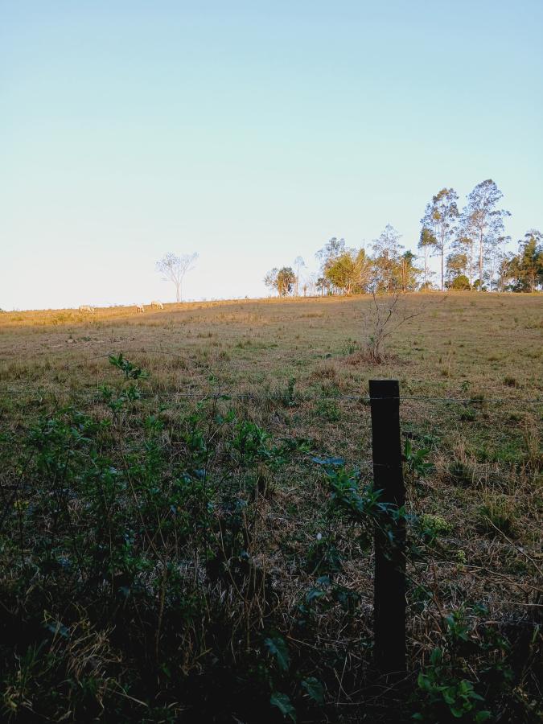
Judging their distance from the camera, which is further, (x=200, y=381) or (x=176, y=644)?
(x=200, y=381)

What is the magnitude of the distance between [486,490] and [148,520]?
126 inches

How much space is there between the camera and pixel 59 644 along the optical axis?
7.14 ft

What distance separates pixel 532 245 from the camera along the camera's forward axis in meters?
61.1

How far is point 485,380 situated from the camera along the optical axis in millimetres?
9156

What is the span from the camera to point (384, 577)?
2373 millimetres

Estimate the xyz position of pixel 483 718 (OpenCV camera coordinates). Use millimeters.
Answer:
(837, 1407, 1696)

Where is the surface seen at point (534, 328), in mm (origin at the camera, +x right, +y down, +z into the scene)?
(11511, -1461, 18828)

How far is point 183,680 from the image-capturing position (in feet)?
7.13

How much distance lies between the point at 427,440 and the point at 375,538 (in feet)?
11.4

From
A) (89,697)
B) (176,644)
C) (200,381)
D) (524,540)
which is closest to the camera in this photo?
(89,697)

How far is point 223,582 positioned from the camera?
262cm

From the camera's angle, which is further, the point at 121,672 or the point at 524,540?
the point at 524,540

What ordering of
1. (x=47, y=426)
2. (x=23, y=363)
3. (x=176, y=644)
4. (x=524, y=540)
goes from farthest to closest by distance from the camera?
(x=23, y=363), (x=524, y=540), (x=47, y=426), (x=176, y=644)

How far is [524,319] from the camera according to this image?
867 inches

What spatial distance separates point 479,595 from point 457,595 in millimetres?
145

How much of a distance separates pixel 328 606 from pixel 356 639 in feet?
0.96

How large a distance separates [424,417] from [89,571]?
520 cm

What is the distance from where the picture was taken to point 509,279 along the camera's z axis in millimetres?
66688

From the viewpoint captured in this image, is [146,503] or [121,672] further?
[146,503]

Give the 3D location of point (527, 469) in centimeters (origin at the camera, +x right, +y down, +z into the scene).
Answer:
(280, 117, 471)

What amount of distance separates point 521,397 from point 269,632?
278 inches

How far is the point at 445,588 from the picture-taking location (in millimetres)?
2986
